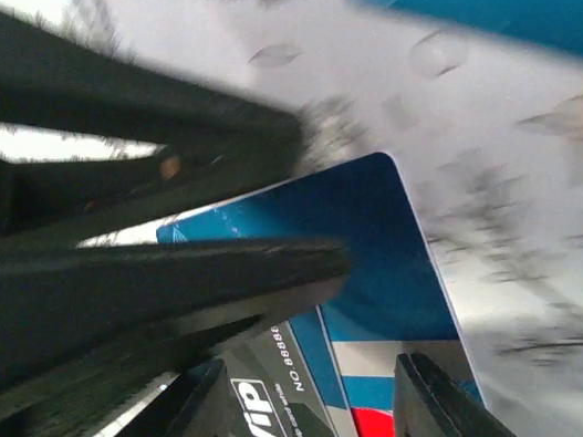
**Where along the depth axis is the black VIP card at column 280, row 417, counting from the camera?**
13.3cm

**Estimate the distance from the camera to the dark blue card at column 378, row 240.**
8.9cm

**Compare the depth of the point at column 269, row 212 and the point at column 215, row 351. Which is farther?**
the point at column 269, row 212

